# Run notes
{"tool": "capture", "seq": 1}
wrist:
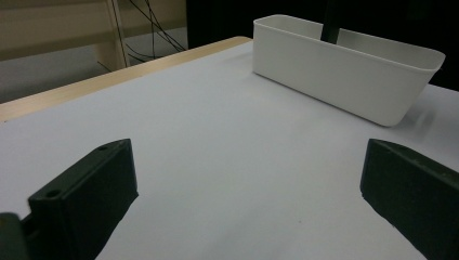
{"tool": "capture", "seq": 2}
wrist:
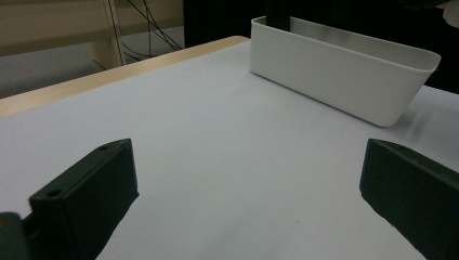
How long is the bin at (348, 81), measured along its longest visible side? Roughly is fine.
0.26 m
